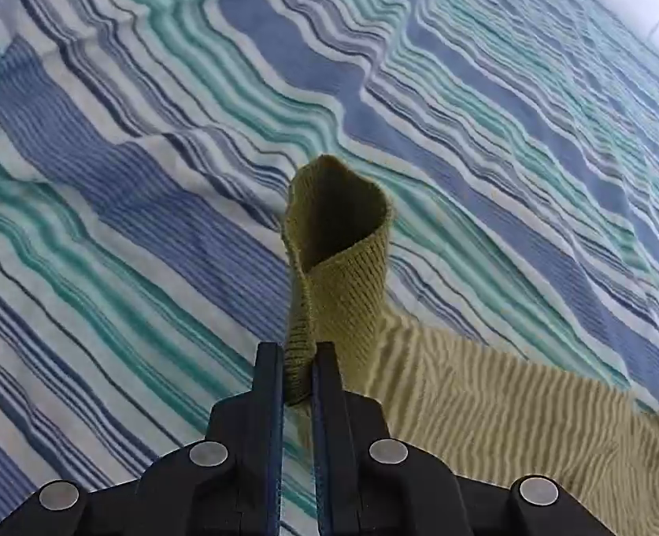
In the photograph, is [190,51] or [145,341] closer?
[145,341]

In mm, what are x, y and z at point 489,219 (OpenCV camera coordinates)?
(136, -39, 395)

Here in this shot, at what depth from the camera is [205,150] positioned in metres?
0.300

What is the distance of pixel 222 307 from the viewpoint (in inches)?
10.80

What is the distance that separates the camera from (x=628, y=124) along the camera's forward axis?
0.679 meters

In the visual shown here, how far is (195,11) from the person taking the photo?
33.3cm

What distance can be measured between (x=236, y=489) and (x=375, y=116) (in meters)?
0.372

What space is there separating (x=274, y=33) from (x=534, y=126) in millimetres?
319

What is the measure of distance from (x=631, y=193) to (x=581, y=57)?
0.347m

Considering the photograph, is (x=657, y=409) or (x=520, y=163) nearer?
(x=657, y=409)

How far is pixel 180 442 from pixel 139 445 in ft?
0.070

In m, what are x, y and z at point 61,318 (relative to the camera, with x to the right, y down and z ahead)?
(-0.143, 0.029, 0.232)

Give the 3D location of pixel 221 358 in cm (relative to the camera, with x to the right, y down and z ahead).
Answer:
(-5.9, 5.0, 25.9)

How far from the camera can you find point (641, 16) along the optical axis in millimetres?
1577

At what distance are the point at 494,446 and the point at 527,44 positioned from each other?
1.965 ft

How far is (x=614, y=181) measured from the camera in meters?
0.536

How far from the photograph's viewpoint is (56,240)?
10.10 inches

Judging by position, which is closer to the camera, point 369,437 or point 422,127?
point 369,437

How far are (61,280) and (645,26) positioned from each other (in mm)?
2295

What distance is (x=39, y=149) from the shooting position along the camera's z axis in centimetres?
25.7

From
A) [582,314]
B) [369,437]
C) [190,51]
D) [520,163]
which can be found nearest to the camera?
[369,437]

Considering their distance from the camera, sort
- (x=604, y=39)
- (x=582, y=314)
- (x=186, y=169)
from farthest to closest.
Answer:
(x=604, y=39), (x=582, y=314), (x=186, y=169)

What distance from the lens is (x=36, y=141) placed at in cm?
25.8
